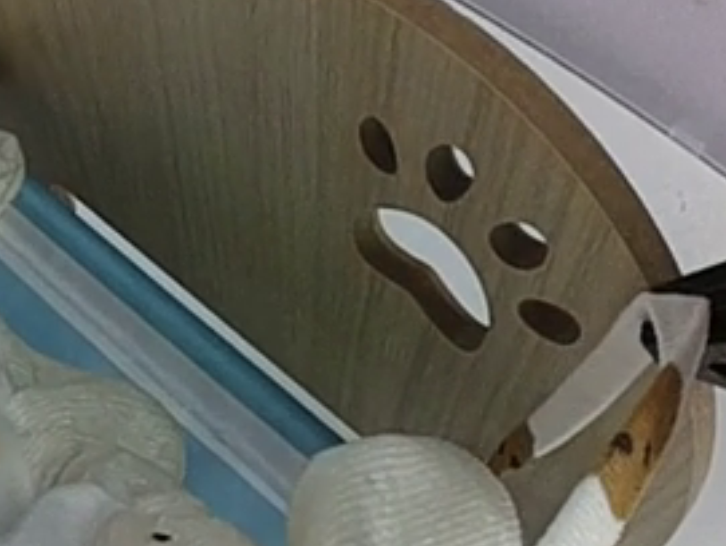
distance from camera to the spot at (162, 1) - 0.250 meters.
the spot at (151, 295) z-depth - 0.339 meters.
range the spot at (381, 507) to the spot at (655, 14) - 0.526 meters.
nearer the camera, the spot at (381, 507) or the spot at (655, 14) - The spot at (381, 507).
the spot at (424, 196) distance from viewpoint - 0.233 meters.
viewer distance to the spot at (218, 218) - 0.312 meters.
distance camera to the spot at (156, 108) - 0.294 meters.
